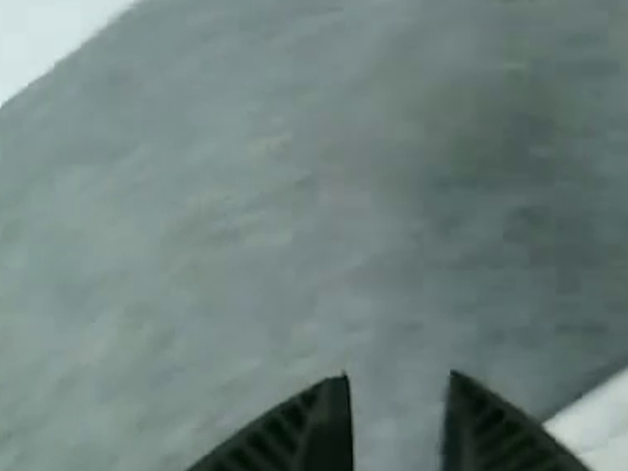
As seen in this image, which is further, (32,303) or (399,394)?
(32,303)

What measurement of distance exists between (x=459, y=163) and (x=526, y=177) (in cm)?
2.4

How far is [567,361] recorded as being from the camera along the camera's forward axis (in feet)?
0.745

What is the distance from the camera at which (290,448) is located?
11.3 centimetres

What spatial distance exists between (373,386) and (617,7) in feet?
0.498

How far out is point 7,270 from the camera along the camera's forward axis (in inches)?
12.11

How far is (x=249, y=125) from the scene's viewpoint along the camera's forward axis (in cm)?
28.5

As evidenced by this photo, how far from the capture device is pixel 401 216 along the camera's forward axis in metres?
0.257

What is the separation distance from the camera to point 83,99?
31.4 centimetres

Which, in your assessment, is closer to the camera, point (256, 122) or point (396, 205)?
point (396, 205)

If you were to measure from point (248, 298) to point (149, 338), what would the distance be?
1.61 inches

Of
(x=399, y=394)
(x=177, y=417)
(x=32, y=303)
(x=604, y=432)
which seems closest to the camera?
(x=604, y=432)

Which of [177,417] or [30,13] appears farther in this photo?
[30,13]

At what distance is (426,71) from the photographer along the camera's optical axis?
26.5 cm

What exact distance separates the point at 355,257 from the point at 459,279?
38mm

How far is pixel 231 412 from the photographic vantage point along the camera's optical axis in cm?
26.2

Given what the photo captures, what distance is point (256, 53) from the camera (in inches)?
11.45

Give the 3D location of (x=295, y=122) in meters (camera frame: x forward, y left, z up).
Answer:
(0.279, 0.006, 0.042)

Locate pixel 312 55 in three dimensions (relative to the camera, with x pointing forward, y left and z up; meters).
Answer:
(0.282, 0.000, 0.067)

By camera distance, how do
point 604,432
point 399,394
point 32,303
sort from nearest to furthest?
point 604,432 < point 399,394 < point 32,303

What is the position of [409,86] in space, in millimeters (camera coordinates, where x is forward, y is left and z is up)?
(266, -34, 53)

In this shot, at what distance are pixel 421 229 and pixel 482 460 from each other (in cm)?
15.2

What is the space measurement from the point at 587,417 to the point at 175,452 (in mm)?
142
